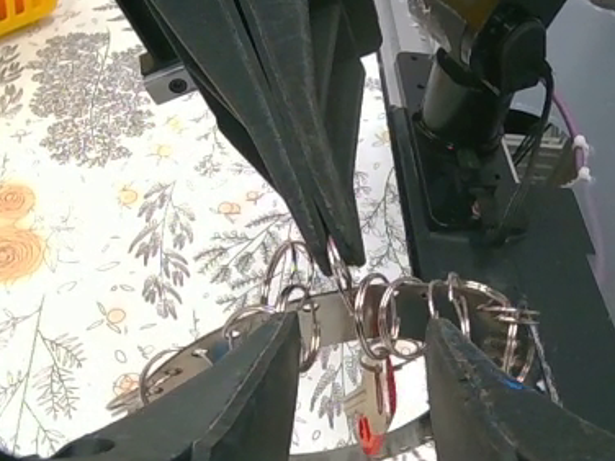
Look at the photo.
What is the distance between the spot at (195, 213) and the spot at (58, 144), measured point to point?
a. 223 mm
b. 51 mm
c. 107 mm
c
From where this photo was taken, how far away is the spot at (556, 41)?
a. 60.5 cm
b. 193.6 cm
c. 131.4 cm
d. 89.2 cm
a
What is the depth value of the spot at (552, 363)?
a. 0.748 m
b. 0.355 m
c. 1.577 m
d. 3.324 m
b
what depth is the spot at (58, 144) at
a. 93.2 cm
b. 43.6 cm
b
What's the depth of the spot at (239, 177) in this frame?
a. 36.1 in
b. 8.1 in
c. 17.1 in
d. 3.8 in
c
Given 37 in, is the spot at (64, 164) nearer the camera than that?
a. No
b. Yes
b
